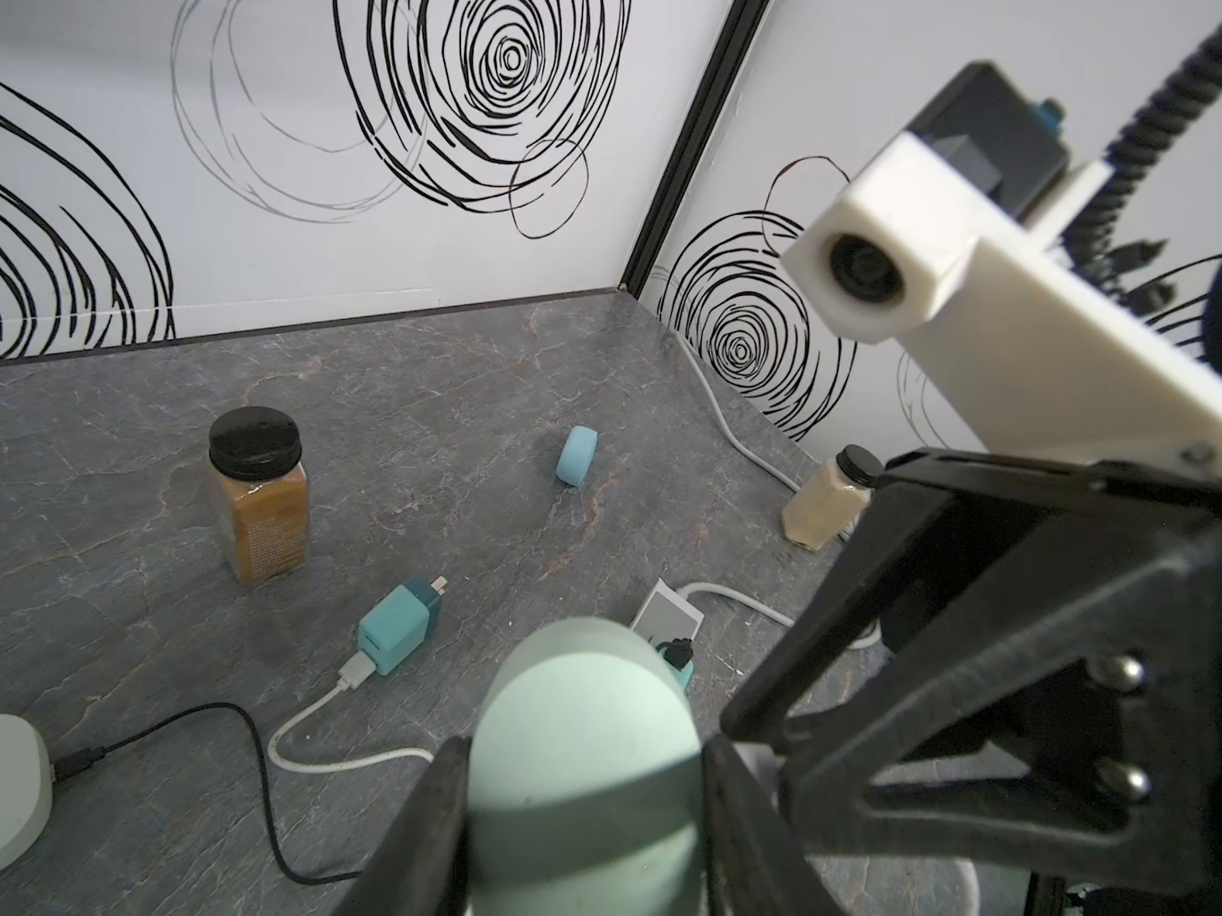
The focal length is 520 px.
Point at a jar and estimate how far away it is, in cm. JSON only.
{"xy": [259, 481], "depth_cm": 28.3}
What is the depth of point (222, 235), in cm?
45.4
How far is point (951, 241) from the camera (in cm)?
10.9
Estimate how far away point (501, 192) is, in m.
0.608
